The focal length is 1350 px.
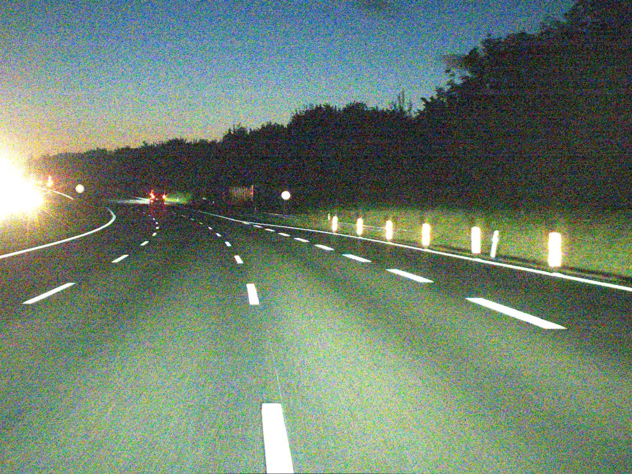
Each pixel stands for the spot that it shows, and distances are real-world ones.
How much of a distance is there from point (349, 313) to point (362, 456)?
38.5 feet

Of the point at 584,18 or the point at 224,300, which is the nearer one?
the point at 224,300

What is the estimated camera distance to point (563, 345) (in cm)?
1595

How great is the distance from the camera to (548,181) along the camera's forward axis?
54.6 metres

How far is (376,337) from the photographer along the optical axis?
16.7m

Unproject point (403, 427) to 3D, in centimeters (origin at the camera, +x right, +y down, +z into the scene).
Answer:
(63, 136, 975)

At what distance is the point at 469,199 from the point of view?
6990 cm

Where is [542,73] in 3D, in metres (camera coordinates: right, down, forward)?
(12.37, -8.86, 73.99)

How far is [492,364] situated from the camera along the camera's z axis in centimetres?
1371

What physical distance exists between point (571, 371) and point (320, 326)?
18.0 feet

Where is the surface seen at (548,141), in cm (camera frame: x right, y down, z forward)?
(1009, -411, 5898)

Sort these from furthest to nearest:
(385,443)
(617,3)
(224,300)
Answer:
(617,3), (224,300), (385,443)

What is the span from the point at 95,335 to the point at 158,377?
4.51 metres

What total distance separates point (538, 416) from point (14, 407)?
4.07 m

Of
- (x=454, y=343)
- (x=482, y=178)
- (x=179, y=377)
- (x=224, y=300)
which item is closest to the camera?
(x=179, y=377)

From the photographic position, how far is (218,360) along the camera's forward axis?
46.1ft

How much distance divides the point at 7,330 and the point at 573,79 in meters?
46.8

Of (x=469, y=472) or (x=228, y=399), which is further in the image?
(x=228, y=399)

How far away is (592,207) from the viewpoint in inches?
1810

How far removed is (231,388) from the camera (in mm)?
11908

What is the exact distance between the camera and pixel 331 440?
9070mm

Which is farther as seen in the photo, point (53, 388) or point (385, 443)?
point (53, 388)

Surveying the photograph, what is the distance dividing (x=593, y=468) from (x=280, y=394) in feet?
12.2
